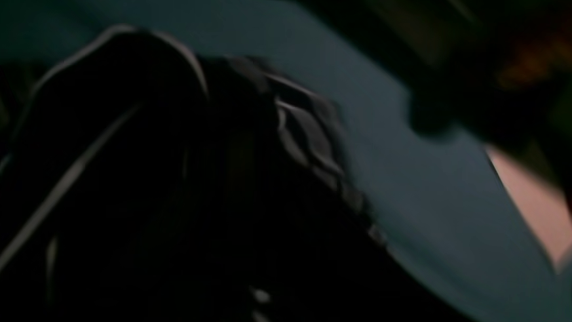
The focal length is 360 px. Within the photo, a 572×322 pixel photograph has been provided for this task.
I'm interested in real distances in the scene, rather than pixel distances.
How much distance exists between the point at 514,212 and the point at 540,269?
0.203 ft

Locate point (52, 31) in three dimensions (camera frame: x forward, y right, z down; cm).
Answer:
(23.2, -15.8, -8.8)

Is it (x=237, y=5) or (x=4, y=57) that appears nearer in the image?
(x=4, y=57)

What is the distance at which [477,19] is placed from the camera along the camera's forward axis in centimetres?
44.3

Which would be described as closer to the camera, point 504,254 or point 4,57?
point 4,57

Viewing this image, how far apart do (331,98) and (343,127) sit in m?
0.03

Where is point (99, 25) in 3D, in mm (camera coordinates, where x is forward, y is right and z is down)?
(247, -133, -96)

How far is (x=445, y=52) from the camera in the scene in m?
0.41

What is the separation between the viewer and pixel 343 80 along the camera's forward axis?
336 millimetres

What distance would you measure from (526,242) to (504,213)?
1.50 inches

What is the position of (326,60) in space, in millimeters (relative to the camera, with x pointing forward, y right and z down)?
(334, 35, -91)

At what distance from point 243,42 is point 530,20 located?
9.56 inches

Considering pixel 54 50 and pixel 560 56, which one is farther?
pixel 560 56

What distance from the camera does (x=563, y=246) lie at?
1.326 feet

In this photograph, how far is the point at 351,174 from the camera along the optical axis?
0.31 m

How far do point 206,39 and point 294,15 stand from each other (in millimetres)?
90

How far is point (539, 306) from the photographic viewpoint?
36.5 centimetres

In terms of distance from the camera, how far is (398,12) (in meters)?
0.39

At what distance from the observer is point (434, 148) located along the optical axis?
1.189 ft

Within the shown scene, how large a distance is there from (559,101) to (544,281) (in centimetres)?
22.7

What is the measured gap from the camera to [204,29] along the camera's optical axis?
0.940 feet
